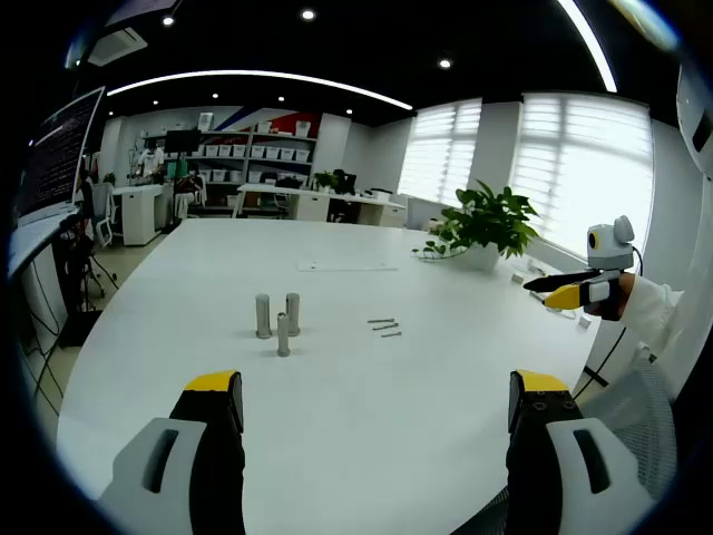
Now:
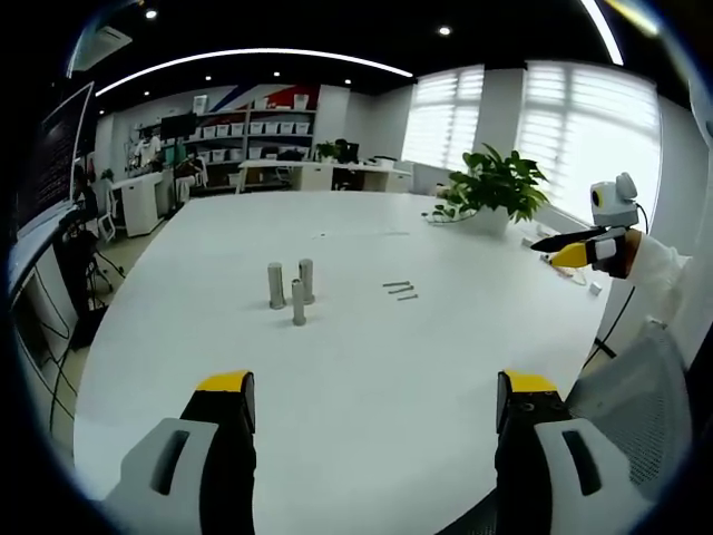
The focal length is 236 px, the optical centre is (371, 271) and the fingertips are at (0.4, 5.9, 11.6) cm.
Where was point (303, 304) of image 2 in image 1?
[288, 336]
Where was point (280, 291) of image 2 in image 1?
[266, 322]
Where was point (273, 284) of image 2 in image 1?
[260, 315]
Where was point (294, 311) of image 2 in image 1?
[279, 343]
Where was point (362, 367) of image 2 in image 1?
[342, 400]
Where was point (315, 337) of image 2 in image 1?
[299, 367]
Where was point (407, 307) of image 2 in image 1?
[391, 343]
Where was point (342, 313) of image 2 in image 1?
[326, 347]
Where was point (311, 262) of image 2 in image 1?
[298, 296]
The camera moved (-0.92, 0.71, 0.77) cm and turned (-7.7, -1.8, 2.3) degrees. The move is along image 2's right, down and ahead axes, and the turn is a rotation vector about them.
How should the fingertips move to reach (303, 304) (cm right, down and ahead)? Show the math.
Same point in image 1: (288, 336)
Lens distortion: small
With the camera's turn undone = (288, 336) rotated by (7.7, 1.8, -2.3) degrees = (300, 305)
Disparity in x = 300 - 303 = -3 px, too small to triangulate
Depth ≈ 28.8 cm
Right of the camera ≈ -8.6 cm
Down from the camera ≈ 4.1 cm
From the fingertips = (right, down, depth) - fingertips = (-8.6, 4.1, 28.8) - (0.4, 5.9, 11.6) = (-9.0, -1.8, 17.2) cm
Between the fingers? no
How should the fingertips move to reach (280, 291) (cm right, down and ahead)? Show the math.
Same point in image 1: (266, 322)
Lens distortion: small
With the camera's turn undone = (266, 322) rotated by (7.7, 1.8, -2.3) degrees = (278, 293)
Disparity in x = 278 - 280 = -2 px, too small to triangulate
Depth ≈ 31.0 cm
Right of the camera ≈ -12.8 cm
Down from the camera ≈ 2.7 cm
From the fingertips = (right, down, depth) - fingertips = (-12.8, 2.7, 31.0) - (0.4, 5.9, 11.6) = (-13.2, -3.2, 19.4) cm
Between the fingers? no
